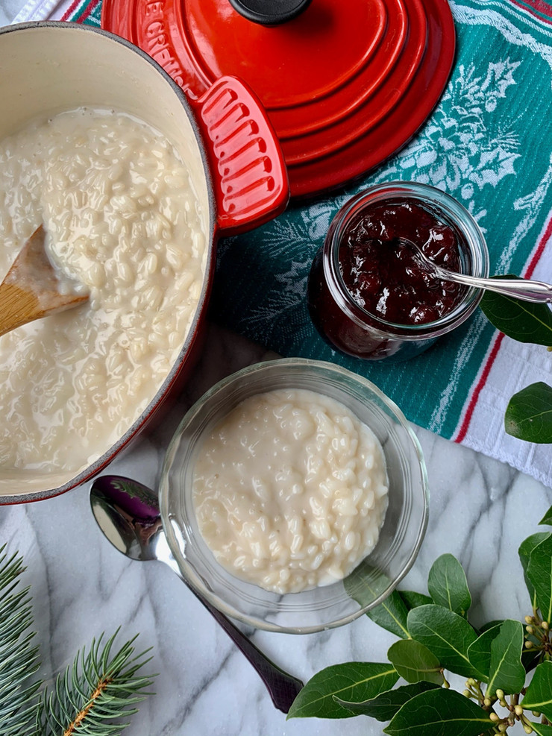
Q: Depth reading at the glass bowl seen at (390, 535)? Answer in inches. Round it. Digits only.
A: 21
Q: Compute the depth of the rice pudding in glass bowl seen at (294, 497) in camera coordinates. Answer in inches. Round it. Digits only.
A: 20
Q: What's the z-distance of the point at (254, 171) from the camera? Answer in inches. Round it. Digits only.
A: 18
